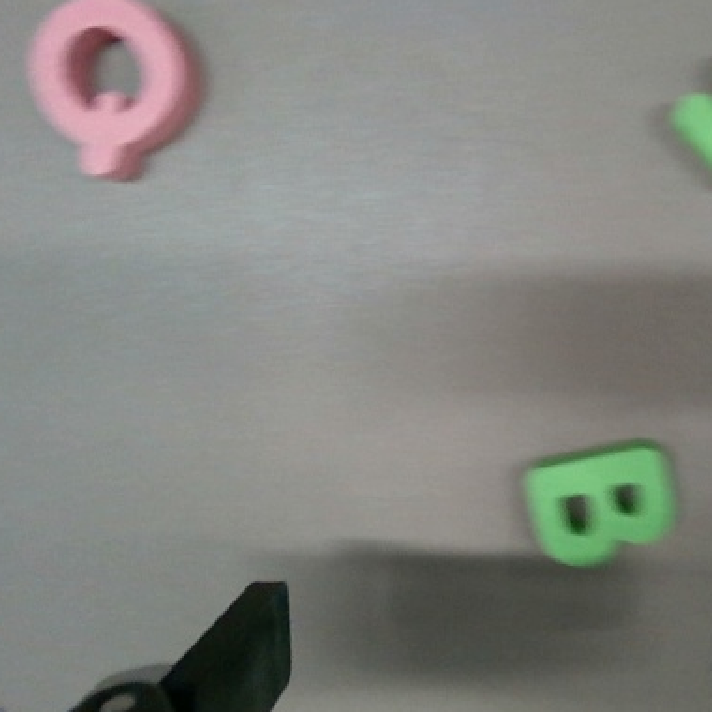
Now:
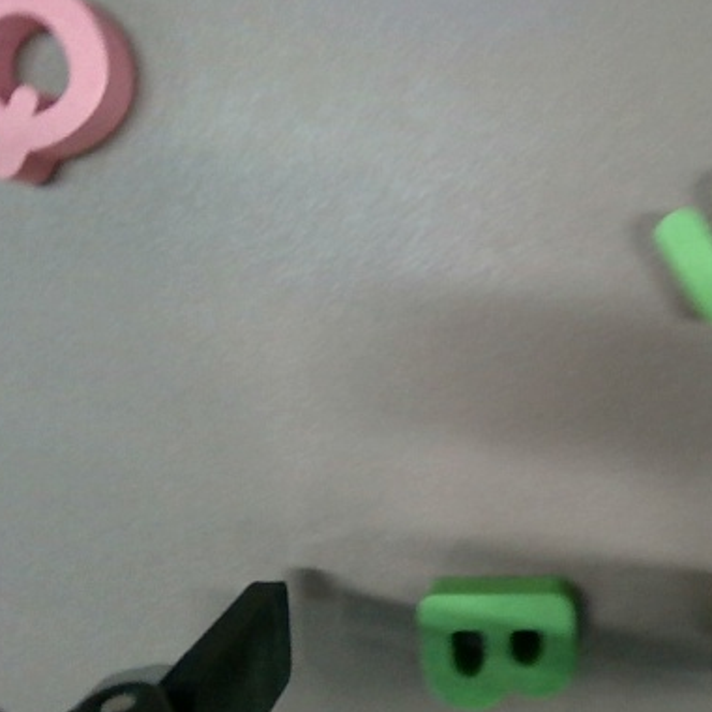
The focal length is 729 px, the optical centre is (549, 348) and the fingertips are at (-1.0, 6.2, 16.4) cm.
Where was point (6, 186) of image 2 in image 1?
[98, 182]
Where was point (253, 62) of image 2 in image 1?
[299, 43]
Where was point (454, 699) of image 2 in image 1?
[570, 554]
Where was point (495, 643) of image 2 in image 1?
[598, 501]
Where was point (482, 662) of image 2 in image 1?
[589, 521]
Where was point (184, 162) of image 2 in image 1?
[247, 144]
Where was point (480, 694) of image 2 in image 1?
[592, 545]
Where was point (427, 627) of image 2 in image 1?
[537, 499]
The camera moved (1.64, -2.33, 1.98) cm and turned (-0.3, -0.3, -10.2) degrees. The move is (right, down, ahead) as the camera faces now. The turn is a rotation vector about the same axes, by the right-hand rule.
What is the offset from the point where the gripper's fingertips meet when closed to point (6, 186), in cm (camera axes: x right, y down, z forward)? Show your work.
Same point in image 1: (98, 182)
Lens distortion: small
Corrected for the turn = (98, 182) rotated by (0.3, 0.3, 10.2) degrees = (139, 102)
Disparity in x = 139 - 6 = 133 px
Pixels from centre = 139 - 549 = -410 px
Depth = (focal length · move right - pixels from centre · move ahead) / disparity = (729 · 1.64 - (-410) · 1.98) / 133 = (1195.56 - (-811.8)) / 133 = 2007.36 / 133 = 15.1 cm
Right of the camera ≈ -11.4 cm
Down from the camera ≈ -3.4 cm
Offset = (right, down, depth) - fingertips = (-11.4, -3.4, 15.1) - (-1.0, 6.2, 16.4) = (-10.4, -9.6, -1.3) cm
Would the fingertips close on that exact spot? no
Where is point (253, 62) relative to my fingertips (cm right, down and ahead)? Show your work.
Same point in image 1: (299, 43)
Lens distortion: small
Corrected for the turn = (299, 43) rotated by (0.3, 0.3, 10.2) degrees = (361, 0)
Disparity in x = 361 - 253 = 108 px
Pixels from centre = 361 - 549 = -188 px
Depth = (focal length · move right - pixels from centre · move ahead) / disparity = (729 · 1.64 - (-188) · 1.98) / 108 = (1195.56 - (-372.24)) / 108 = 1567.8 / 108 = 14.5 cm
Right of the camera = (x - centre x) · depth / focal length = (253 - 549) · 14.5 / 729 = -5.9 cm
Down from the camera = (y - centre y) · depth / focal length = (62 - 348) · 14.5 / 729 = -5.7 cm
Offset = (right, down, depth) - fingertips = (-5.9, -5.7, 14.5) - (-1.0, 6.2, 16.4) = (-4.9, -11.9, -1.9) cm
Would the fingertips close on that exact spot? no
